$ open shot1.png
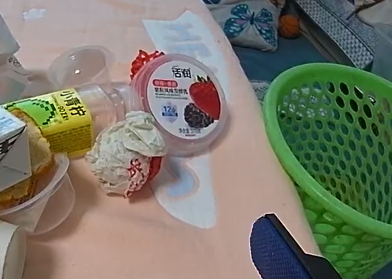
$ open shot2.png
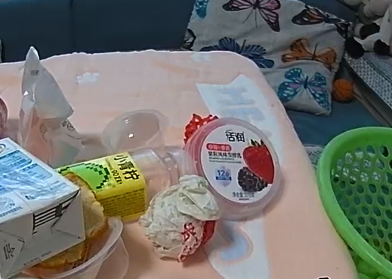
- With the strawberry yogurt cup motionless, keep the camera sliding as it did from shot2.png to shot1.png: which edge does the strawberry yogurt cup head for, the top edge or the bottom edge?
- the top edge
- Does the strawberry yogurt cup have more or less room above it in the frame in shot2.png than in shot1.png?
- more
